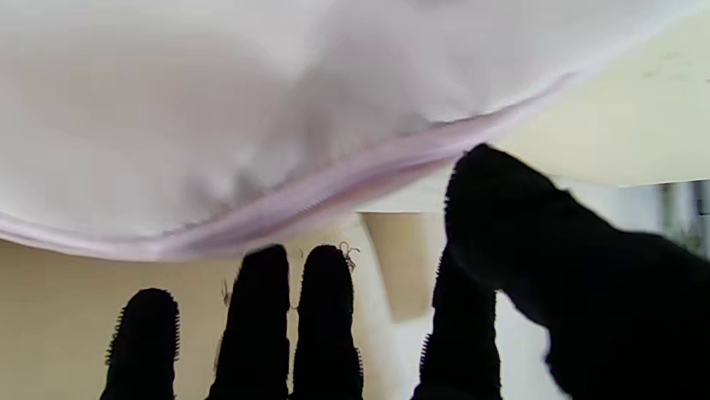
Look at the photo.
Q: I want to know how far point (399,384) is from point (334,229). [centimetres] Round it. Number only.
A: 18
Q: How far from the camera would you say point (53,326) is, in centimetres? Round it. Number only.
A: 25
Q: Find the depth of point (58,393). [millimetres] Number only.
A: 249
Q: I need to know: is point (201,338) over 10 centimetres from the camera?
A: yes
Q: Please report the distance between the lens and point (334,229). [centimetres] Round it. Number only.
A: 39
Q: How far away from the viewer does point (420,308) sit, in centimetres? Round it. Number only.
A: 47
